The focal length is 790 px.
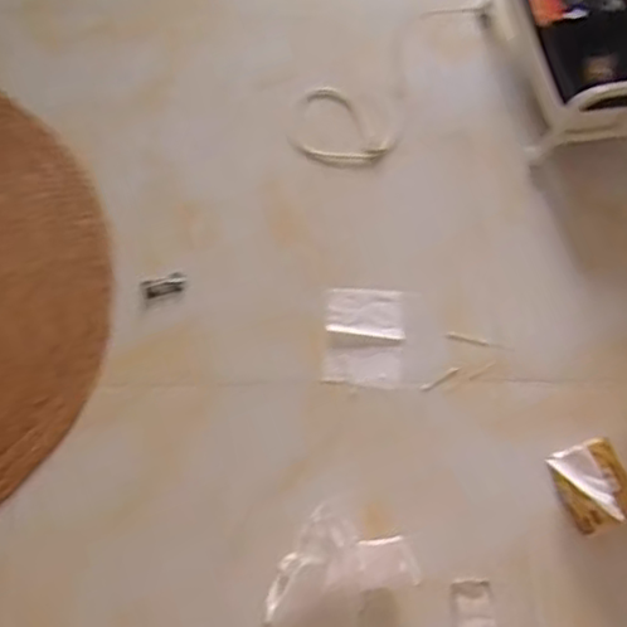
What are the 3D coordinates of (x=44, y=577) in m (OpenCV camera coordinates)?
(-0.394, 0.387, 1.170)

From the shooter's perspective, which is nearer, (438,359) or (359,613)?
(359,613)

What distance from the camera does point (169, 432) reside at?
126.2 centimetres

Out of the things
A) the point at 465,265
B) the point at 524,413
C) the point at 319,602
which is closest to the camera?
the point at 319,602

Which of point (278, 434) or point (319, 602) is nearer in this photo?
point (319, 602)

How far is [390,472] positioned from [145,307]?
49.4 centimetres

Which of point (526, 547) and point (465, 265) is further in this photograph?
point (465, 265)

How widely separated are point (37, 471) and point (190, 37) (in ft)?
3.185

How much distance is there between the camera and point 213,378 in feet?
4.268

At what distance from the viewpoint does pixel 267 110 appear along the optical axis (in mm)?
1502

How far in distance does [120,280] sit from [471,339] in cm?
61.4

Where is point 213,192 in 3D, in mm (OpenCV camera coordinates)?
(-181, -220, 1421)

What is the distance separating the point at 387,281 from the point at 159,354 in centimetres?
41.6

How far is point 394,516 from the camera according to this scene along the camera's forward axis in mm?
1247

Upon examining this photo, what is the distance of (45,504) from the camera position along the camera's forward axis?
120.5cm

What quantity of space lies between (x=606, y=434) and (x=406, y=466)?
13.24 inches

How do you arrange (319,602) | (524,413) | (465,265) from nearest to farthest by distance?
1. (319,602)
2. (524,413)
3. (465,265)

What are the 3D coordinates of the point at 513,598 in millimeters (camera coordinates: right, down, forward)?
(298, 425, 1185)

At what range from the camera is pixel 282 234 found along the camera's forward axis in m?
1.407

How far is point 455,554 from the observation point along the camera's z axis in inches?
47.77

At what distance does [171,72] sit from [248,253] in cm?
41.7

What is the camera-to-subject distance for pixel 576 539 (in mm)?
1207

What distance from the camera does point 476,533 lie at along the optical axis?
4.013 feet
